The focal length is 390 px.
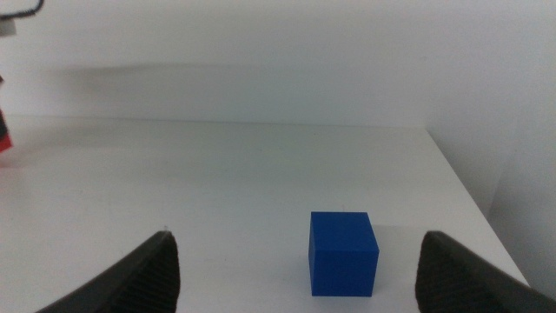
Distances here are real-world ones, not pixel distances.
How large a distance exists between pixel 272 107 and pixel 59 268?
38.4 cm

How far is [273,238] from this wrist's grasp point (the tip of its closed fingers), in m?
0.277

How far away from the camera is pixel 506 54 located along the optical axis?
0.578 meters

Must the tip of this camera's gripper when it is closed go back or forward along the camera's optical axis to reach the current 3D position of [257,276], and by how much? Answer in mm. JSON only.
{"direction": "forward", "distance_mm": 227}

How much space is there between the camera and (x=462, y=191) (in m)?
0.475

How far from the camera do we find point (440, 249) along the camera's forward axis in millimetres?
104

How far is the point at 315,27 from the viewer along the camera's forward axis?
1.877ft

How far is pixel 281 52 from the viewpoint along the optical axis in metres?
0.591

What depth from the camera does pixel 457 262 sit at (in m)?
0.096

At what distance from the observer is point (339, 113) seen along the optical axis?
0.633m

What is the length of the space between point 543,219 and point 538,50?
243 millimetres

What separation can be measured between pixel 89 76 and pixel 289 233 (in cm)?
43.1

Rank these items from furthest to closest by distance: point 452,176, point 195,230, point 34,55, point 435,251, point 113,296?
1. point 34,55
2. point 452,176
3. point 195,230
4. point 435,251
5. point 113,296

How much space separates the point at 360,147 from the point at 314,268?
30.2 cm

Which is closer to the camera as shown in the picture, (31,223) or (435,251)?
(435,251)

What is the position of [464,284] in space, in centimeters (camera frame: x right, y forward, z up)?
(4.5, 9.3, -3.0)

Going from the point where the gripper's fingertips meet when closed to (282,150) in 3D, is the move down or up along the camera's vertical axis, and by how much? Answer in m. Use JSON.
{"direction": "up", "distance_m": 0.043}

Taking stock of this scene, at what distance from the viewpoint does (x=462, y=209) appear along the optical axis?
443 millimetres

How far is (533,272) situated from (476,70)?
30.2 cm

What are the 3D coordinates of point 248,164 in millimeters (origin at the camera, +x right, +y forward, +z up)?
(-31, 525, -8)

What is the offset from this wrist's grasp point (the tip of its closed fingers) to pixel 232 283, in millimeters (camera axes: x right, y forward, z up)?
(-42, 221, -75)

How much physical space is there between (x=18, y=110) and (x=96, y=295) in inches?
27.63

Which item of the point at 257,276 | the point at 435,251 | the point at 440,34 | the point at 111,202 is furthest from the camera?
the point at 440,34

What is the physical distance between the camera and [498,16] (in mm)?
554

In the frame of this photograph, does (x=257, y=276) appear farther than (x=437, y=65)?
No

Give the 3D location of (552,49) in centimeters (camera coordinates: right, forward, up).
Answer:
(39.4, 55.1, 15.4)

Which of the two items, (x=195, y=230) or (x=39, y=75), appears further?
(x=39, y=75)
